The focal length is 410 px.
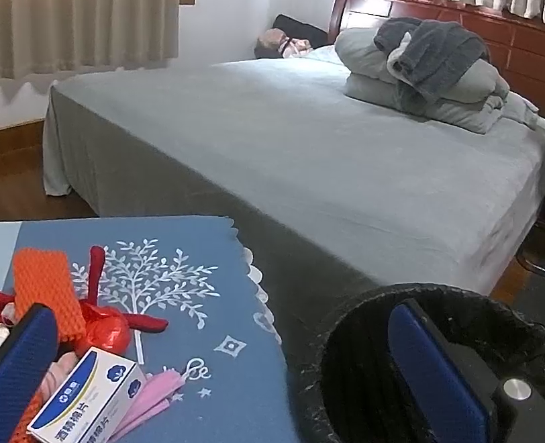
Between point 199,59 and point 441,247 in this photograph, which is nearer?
point 441,247

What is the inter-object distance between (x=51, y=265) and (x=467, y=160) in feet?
3.77

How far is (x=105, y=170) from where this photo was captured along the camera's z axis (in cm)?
132.6

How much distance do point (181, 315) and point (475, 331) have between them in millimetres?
378

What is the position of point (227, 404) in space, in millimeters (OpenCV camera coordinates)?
(-38, 172, 357)

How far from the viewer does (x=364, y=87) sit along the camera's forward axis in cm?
172.0

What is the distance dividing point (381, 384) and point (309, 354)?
144mm

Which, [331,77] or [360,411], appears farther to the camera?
[331,77]

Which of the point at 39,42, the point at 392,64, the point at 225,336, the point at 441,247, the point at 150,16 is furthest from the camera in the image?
the point at 150,16

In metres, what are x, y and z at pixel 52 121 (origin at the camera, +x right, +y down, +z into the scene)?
(-0.965, -0.435, 1.593)

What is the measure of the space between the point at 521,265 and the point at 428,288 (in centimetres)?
132.0

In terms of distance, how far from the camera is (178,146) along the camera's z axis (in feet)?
3.44

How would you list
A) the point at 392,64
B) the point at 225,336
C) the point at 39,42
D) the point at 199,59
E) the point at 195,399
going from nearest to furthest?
the point at 195,399, the point at 225,336, the point at 392,64, the point at 39,42, the point at 199,59

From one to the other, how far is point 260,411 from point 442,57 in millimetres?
1442

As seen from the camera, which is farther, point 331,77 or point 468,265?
point 331,77

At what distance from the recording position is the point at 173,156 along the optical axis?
1036mm

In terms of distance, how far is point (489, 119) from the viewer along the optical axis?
1.53 meters

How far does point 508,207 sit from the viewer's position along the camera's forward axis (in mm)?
984

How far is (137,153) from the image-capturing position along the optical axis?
3.741 ft

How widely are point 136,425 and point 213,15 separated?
9.101 ft

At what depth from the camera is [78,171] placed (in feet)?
5.01

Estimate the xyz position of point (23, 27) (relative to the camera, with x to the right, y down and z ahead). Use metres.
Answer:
(-1.246, -0.972, 1.633)

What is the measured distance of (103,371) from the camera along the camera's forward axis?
30.9 centimetres
